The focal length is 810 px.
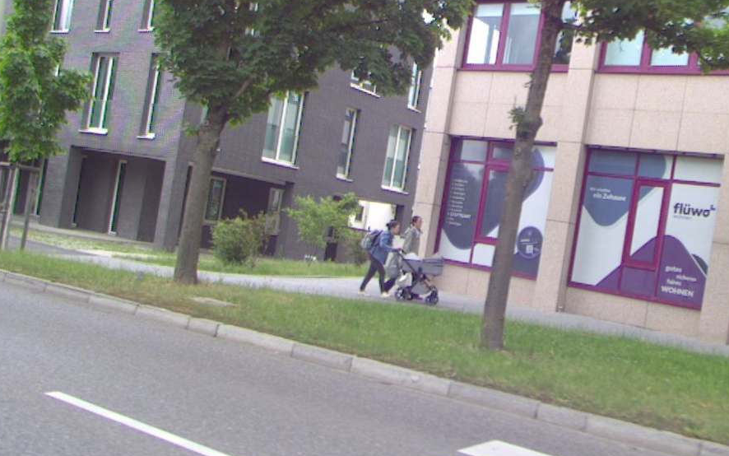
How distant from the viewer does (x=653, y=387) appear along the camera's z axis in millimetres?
8423

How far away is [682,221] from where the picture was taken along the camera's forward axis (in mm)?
15887

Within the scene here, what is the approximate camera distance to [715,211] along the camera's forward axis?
1545 centimetres

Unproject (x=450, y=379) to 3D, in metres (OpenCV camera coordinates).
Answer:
(0.86, 1.45, 7.98)

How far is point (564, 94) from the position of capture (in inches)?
698

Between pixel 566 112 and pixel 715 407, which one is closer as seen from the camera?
pixel 715 407

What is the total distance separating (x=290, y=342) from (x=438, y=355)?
1667 millimetres

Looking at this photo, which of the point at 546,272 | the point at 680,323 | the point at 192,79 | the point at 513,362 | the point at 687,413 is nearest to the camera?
the point at 687,413

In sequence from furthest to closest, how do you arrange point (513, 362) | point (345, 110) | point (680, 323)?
point (345, 110) → point (680, 323) → point (513, 362)

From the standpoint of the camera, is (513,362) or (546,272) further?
(546,272)

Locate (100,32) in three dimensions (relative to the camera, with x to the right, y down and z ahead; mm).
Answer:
(-9168, -6633, 30508)

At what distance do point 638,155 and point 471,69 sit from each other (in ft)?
15.7

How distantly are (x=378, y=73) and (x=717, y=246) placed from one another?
7.38 m

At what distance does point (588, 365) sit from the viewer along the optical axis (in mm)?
9445

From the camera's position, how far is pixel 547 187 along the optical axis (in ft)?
59.4

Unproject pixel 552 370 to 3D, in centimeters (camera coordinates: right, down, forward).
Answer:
(204, 149, 861)

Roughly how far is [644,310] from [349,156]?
59.2ft

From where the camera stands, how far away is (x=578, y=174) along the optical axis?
56.6 ft

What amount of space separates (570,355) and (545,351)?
1.07ft

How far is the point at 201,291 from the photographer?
1228 centimetres

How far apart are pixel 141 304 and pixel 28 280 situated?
2.42m

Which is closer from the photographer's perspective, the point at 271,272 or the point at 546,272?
the point at 546,272

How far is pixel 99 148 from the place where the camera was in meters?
29.6
